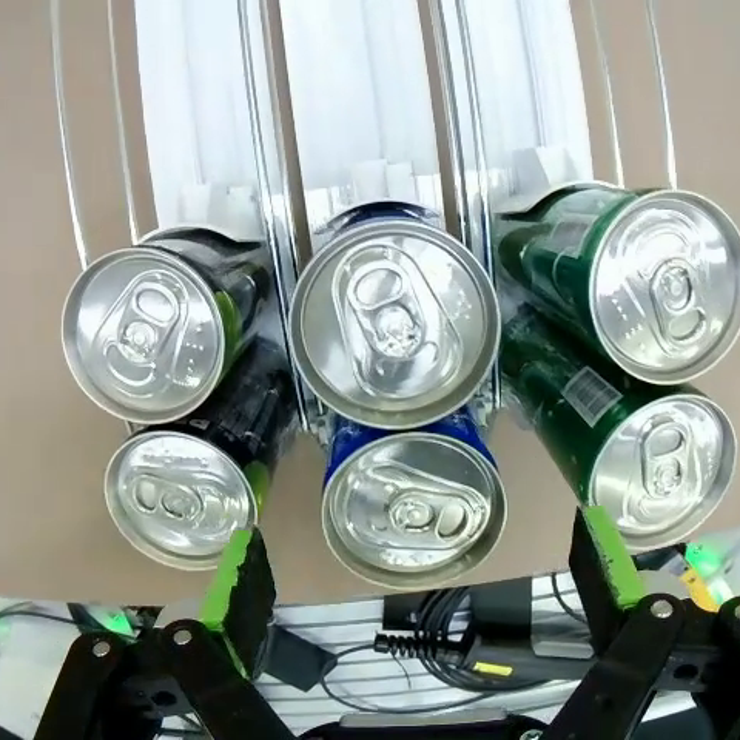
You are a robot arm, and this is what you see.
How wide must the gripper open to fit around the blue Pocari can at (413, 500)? 5.1 cm
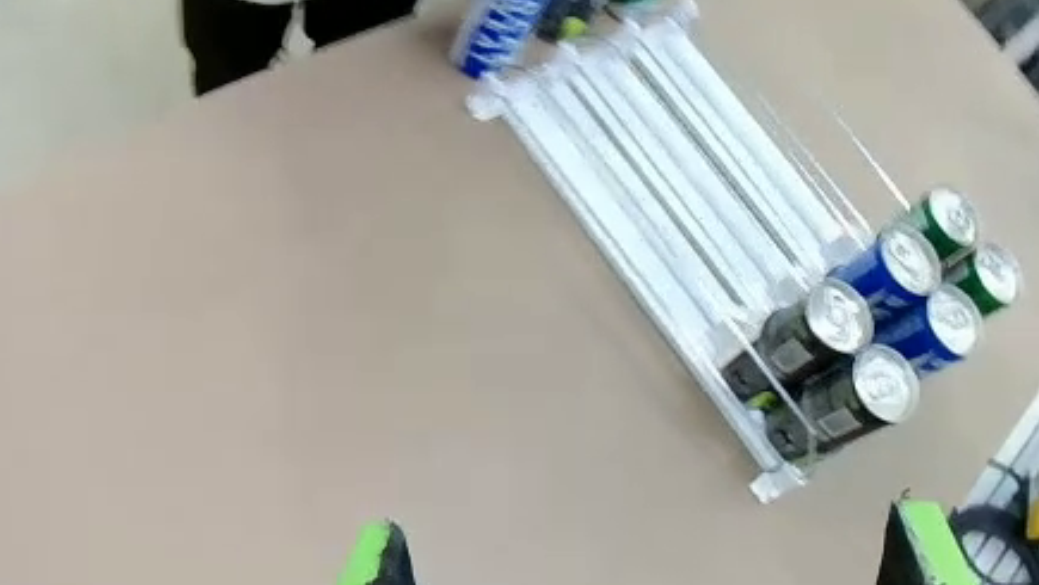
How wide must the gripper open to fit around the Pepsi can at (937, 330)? 4.6 cm
